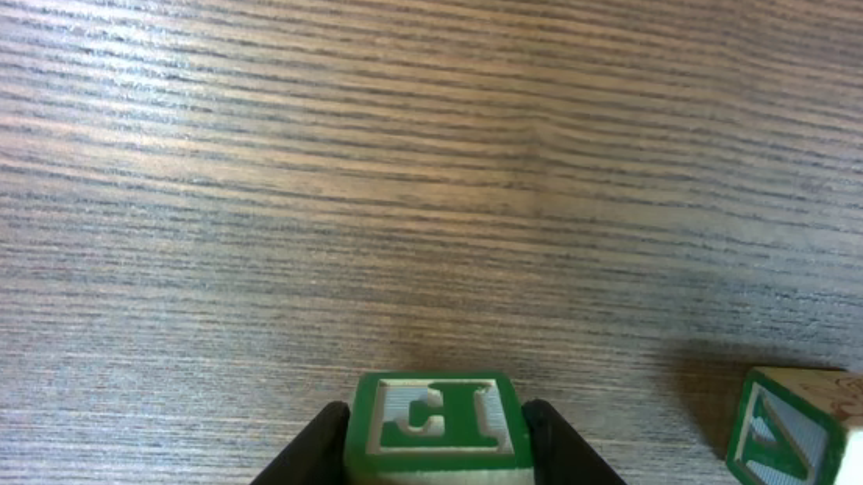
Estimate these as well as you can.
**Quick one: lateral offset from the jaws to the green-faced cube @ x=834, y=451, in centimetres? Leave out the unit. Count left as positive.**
-8.0

